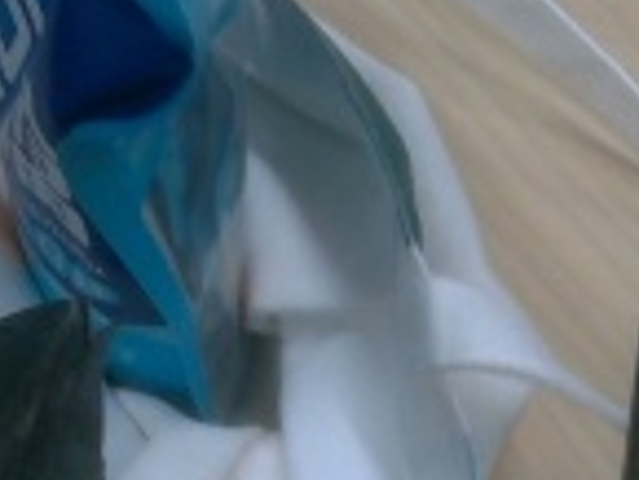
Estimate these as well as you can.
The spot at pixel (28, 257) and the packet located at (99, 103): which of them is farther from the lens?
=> the spot at pixel (28, 257)
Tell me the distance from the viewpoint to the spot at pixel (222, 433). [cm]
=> approximately 26.1 centimetres
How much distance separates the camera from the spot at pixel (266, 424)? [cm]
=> approximately 27.4 centimetres
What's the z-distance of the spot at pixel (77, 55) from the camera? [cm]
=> approximately 18.8 centimetres
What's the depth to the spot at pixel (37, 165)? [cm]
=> approximately 21.2 centimetres
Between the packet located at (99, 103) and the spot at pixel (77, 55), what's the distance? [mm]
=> approximately 11 millimetres
